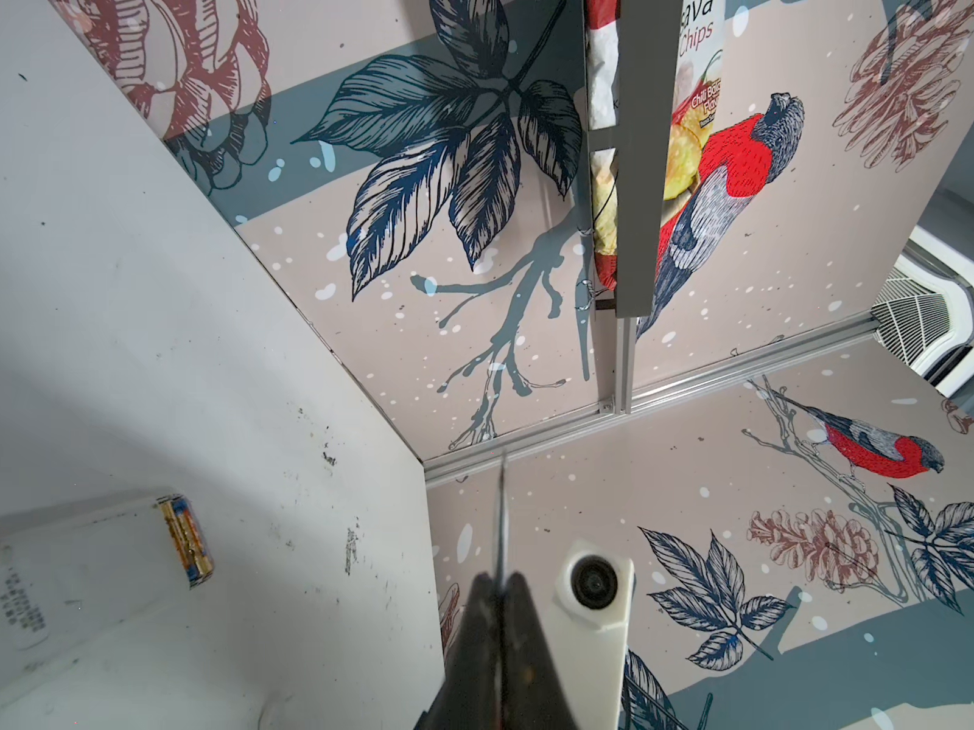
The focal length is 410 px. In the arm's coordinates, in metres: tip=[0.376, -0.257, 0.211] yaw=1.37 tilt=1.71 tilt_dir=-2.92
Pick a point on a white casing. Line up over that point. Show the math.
White casing: at (41, 600)
Spot straight below the gripper: left of the picture
Offset right in the picture: about -0.018 m, after correcting for the viewing angle (in raw pixels, the point is right of the landing spot)
Offset up in the picture: about 0.066 m
Picture right, in the arm's axes = (cos(yaw), sin(yaw)) = (cos(1.37), sin(1.37)) = (0.199, 0.980)
Picture up, in the arm's axes = (-sin(yaw), cos(yaw)) = (-0.980, 0.199)
Move = offset right * picture right + offset up * picture up = -0.018 * (0.199, 0.980) + 0.066 * (-0.980, 0.199) = (-0.068, -0.005) m
New position = tip + move = (0.376, -0.257) + (-0.068, -0.005) = (0.308, -0.262) m
Length of the move = sqrt((-0.068)^2 + (-0.005)^2) = 0.068 m
Lined up before the move (within 0.02 m)? 0.068 >= 0.02, so no
